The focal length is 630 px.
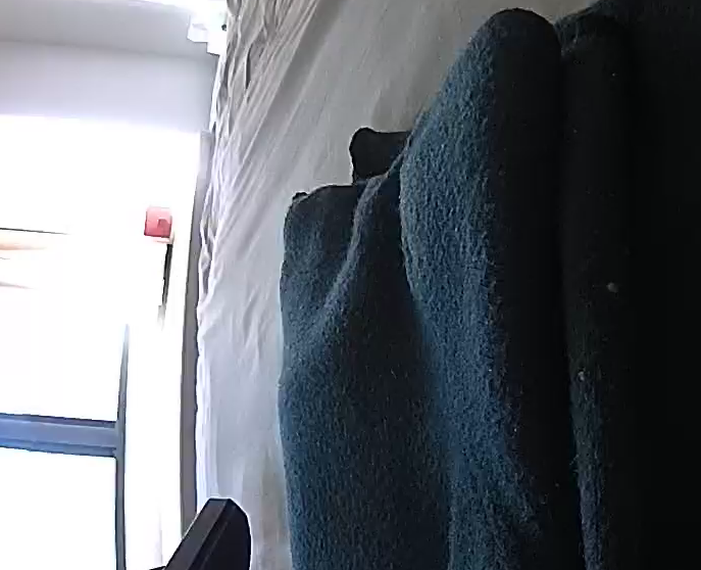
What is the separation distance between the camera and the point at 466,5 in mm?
267

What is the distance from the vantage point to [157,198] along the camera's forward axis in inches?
96.86

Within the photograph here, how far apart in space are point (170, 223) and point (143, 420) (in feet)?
2.73

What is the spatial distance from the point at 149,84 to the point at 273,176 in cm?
184.8

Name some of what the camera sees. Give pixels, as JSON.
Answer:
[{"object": "garment", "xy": [542, 405]}]

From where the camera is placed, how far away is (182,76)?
226.1 centimetres

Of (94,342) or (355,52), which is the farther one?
(94,342)

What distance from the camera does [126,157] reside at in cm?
223.7

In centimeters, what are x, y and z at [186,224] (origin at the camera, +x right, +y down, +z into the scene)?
(-56.6, -21.4, 213.3)

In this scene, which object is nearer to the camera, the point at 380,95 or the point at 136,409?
the point at 380,95

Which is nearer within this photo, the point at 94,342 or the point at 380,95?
the point at 380,95

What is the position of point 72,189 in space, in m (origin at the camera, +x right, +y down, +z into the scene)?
(-1.099, -0.394, 2.329)

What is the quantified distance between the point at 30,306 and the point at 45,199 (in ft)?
1.70

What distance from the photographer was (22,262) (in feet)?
8.13

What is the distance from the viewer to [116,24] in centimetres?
204.8

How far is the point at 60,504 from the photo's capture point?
2.37 metres

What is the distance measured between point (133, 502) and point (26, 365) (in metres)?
0.77

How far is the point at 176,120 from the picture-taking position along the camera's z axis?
7.279ft
